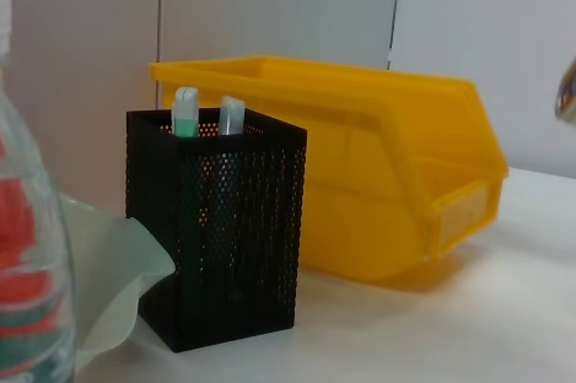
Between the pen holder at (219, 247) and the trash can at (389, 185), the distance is 4.8 inches.
